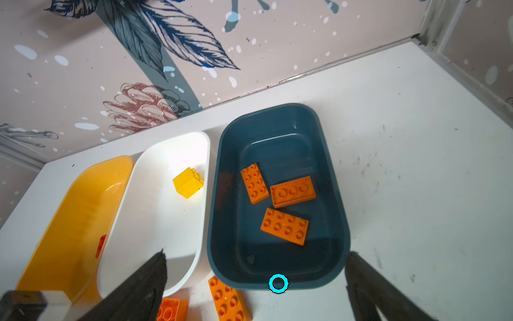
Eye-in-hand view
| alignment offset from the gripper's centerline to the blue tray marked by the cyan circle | 2.2 centimetres right, 9.5 centimetres down |
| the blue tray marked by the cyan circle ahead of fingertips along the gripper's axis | 4.6 centimetres |
